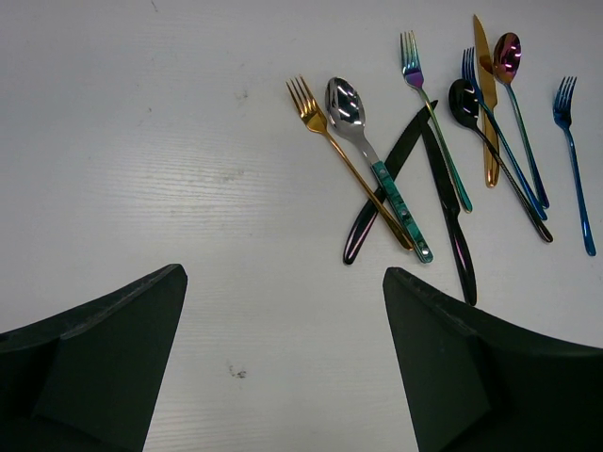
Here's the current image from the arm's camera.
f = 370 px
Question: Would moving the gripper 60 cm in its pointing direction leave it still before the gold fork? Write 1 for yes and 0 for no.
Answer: 0

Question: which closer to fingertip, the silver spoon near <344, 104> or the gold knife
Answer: The silver spoon.

